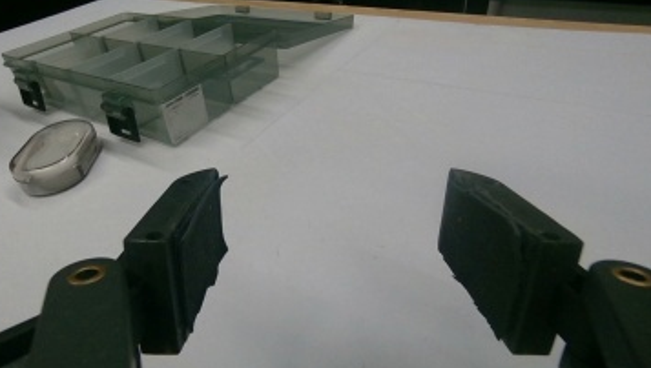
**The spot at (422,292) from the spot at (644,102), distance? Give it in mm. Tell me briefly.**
About 225 mm.

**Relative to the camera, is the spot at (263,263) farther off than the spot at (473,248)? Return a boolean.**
True

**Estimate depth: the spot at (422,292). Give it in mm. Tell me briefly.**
163 mm or so.

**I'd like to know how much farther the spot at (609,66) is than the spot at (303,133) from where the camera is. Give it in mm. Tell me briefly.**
By about 55 mm.

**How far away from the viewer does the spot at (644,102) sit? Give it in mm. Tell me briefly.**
274 mm, roughly.

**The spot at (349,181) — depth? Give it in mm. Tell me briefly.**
Around 222 mm.

